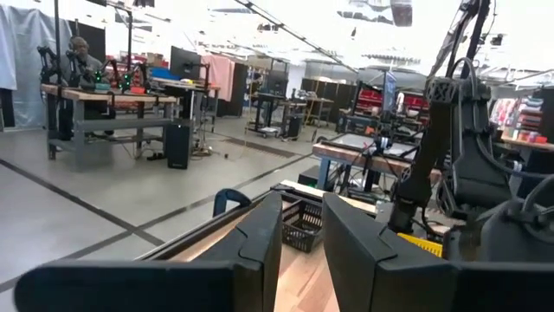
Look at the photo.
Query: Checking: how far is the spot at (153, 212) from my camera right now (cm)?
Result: 250.5cm
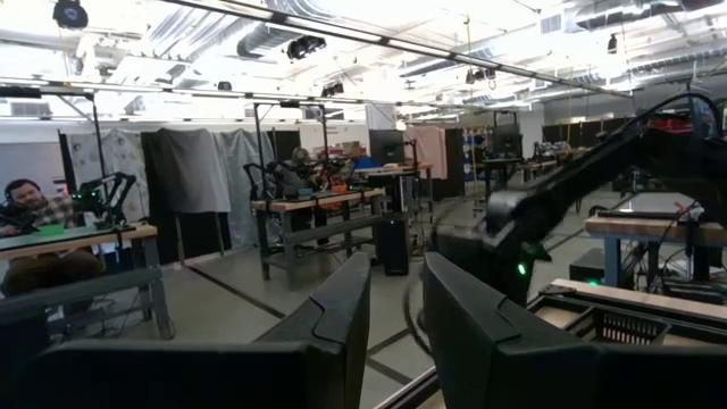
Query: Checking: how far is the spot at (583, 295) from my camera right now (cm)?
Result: 78.7cm
